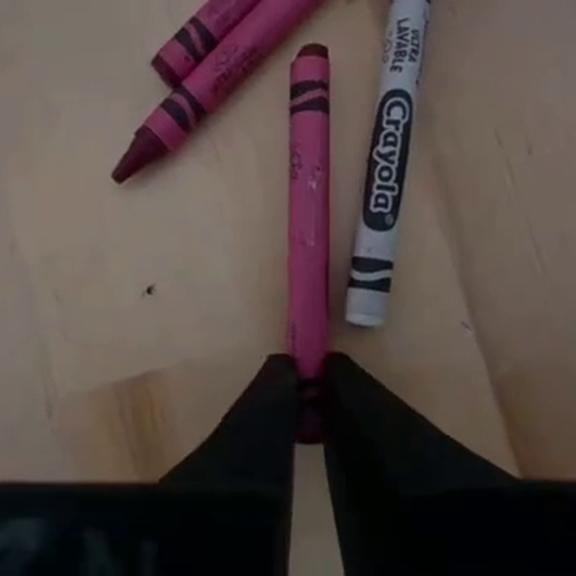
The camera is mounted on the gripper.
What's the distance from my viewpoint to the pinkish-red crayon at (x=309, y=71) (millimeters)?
96 mm
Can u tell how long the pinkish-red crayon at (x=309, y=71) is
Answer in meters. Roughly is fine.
0.07 m
